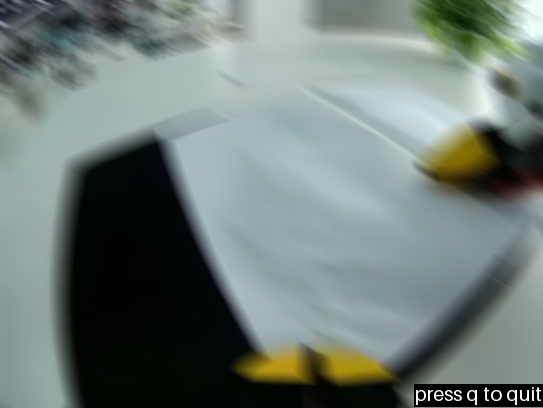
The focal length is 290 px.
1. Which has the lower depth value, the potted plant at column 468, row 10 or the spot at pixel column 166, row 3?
The potted plant at column 468, row 10
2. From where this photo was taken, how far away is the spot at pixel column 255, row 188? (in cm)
21.2 cm
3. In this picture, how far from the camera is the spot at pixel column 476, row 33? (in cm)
53.7 cm
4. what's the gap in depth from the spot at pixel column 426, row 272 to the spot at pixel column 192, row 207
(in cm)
6.0 cm
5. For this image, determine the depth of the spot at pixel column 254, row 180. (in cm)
22.0 cm
